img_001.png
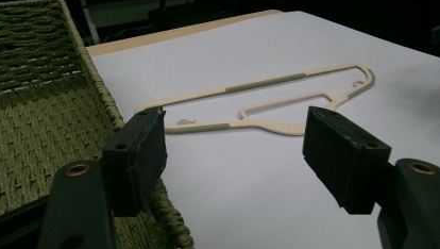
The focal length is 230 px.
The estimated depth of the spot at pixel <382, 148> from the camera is 7.0 centimeters.
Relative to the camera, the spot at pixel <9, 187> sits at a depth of 22.5 centimeters.
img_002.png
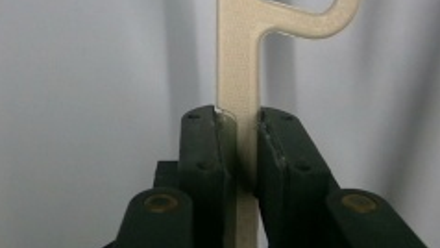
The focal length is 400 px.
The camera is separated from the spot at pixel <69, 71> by 14.8 centimeters.
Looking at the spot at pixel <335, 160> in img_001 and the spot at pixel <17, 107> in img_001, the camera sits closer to the spot at pixel <335, 160> in img_001.
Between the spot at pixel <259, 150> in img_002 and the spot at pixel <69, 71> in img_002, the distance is 9.1 centimeters.
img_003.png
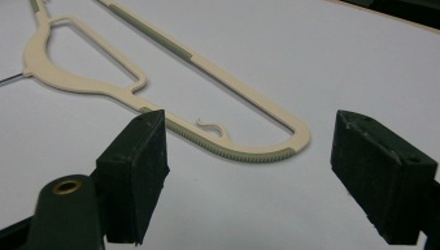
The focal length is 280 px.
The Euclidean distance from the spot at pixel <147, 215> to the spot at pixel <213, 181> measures 10.7 centimeters.
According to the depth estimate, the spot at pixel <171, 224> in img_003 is 16.3 centimeters from the camera.
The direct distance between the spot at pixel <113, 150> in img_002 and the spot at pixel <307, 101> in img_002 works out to 7.3 centimeters.
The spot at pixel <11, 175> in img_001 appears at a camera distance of 23.4 centimeters.
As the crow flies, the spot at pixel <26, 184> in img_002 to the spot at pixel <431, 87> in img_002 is 15.2 centimeters.
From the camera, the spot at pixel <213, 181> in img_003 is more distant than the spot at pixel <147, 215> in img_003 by 10.6 centimeters.
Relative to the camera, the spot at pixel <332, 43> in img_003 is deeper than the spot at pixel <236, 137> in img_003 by 12.0 centimeters.
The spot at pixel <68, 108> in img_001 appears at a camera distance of 31.6 centimeters.
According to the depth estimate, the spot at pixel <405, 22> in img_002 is 13.7 centimeters from the camera.
